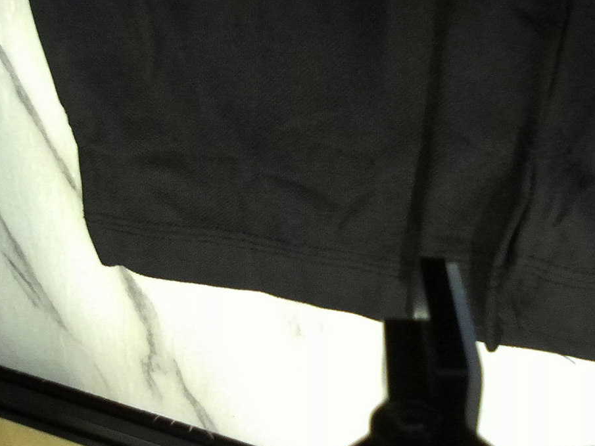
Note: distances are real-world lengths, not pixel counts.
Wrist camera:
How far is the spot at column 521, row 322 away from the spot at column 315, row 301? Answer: 70 millimetres.
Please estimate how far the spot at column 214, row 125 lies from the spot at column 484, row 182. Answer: 83 millimetres.
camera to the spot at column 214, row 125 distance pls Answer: 222 millimetres.
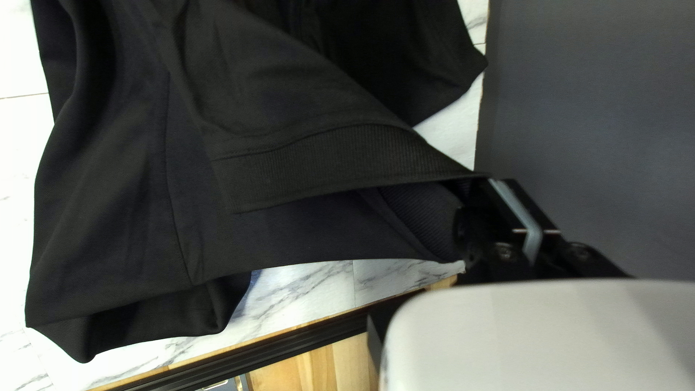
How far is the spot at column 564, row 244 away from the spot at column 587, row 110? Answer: 287 millimetres.
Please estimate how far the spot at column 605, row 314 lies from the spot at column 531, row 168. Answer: 384 millimetres.
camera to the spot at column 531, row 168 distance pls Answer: 417 millimetres.
